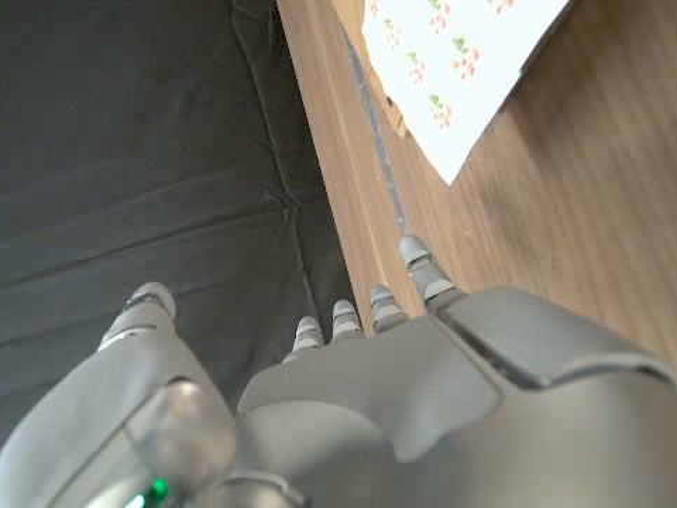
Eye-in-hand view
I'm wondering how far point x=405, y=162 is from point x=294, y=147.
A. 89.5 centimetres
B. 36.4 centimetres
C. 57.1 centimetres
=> B.
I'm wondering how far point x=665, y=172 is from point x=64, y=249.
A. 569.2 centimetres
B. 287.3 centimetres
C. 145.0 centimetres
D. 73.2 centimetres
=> D.
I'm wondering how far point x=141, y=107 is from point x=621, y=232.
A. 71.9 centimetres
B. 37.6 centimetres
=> A.
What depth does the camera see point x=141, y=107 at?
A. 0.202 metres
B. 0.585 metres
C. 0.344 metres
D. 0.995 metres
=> B.
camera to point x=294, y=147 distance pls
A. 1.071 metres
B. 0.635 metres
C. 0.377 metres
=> B.
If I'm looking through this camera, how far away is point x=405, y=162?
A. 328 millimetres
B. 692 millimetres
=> A.
